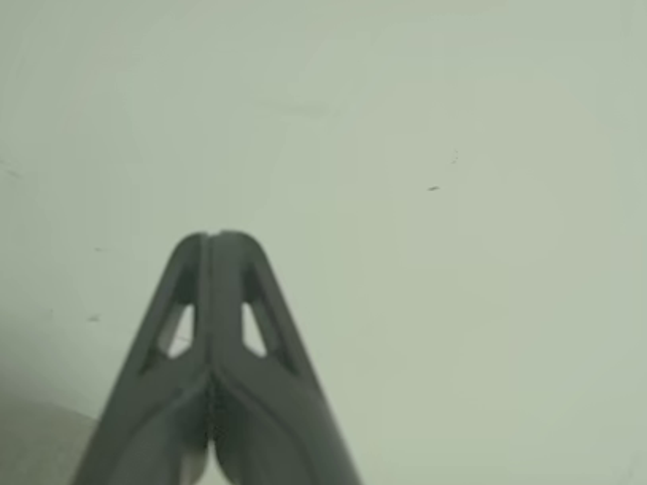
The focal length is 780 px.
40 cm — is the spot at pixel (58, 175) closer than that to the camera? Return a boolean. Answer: false
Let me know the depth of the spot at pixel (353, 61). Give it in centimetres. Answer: around 62.0 cm
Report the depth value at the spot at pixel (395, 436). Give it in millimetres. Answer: around 775 mm
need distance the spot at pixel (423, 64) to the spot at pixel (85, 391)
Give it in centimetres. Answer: around 47.7 cm
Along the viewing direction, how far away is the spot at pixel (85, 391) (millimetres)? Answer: around 790 mm
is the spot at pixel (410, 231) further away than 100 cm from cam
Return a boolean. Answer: false
